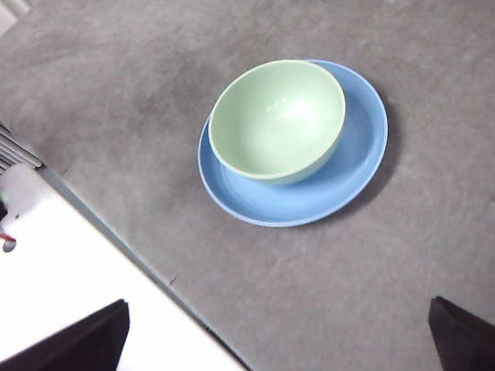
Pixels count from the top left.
Q1. How far does the camera sit from the blue plate at column 358, row 151 (meters)? Reply in plain English.
A1. In camera coordinates, the blue plate at column 358, row 151 has a depth of 0.412 meters.

Q2. What horizontal-and-vertical displacement aligns the gripper with the green bowl at column 276, row 119 (meters)? Reply in plain English.
A2. Along its own axes, the gripper should go toward the green bowl at column 276, row 119 by 0.003 meters to the left and 0.006 meters up.

Q3. Should the hand be moved left or right to match up with the blue plate at column 358, row 151? Reply in plain English.
A3. With the gripper as reference, the blue plate at column 358, row 151 sits to the right.

